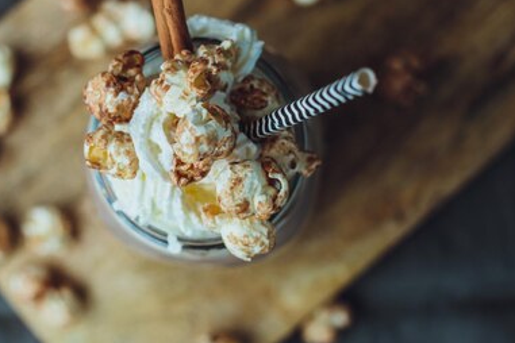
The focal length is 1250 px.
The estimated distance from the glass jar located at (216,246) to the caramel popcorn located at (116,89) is 0.080 m.
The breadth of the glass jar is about 0.084 m.
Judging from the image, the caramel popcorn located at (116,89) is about 0.026 m long.
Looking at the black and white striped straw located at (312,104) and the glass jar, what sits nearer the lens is the black and white striped straw.
